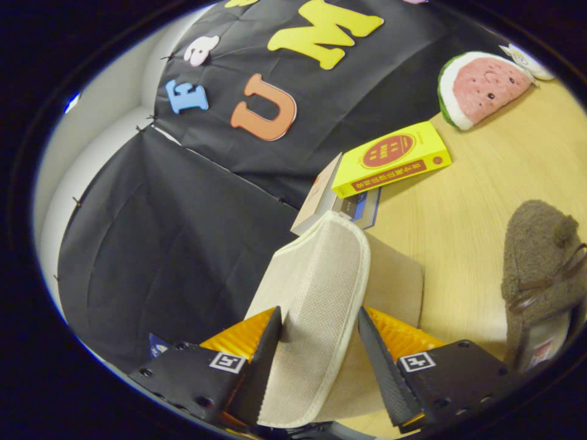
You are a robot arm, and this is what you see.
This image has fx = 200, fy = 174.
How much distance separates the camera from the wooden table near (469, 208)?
approx. 7.5 inches
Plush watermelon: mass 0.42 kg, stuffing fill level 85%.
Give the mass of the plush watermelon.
The plush watermelon has a mass of 0.42 kg.
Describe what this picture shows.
A gripper with two jaws is at a beige fabric bin on a light wooden table, with books, a plush watermelon slice and a fuzzy brown shoe nearby, and colourful letters on a black backdrop behind.
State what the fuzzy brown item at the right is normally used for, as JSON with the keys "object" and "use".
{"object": "shoe", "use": "worn on the foot to keep it warm and protected"}
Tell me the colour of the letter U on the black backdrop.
The letter U is orange.
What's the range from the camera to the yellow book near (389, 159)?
approx. 13.5 inches
